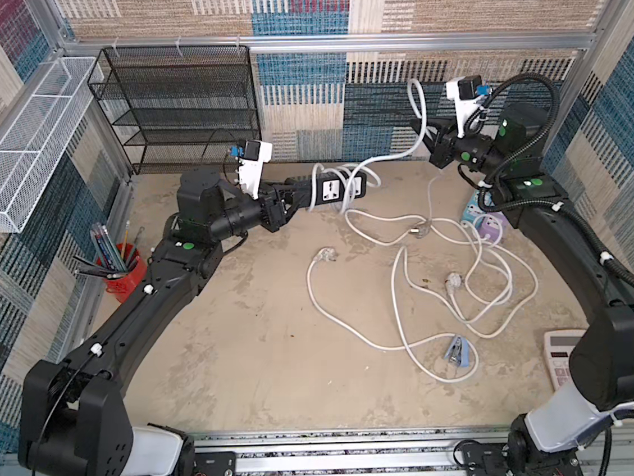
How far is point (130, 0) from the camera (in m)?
0.89
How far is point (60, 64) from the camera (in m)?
0.92
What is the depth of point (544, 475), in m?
0.69
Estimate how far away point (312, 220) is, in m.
1.12
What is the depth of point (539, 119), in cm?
60.3
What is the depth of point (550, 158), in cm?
119.0
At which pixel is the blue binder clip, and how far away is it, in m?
(459, 352), 0.865 m
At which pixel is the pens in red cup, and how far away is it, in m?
(112, 263), 0.919 m
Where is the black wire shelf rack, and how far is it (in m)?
(154, 95), 1.083 m
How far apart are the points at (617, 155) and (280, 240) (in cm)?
78.2
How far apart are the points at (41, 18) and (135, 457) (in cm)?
85.6
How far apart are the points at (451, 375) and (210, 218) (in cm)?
58.7
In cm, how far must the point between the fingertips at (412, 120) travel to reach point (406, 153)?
9.3
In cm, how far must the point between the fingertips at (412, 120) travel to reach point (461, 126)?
11.1
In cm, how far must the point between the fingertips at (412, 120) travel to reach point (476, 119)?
12.7
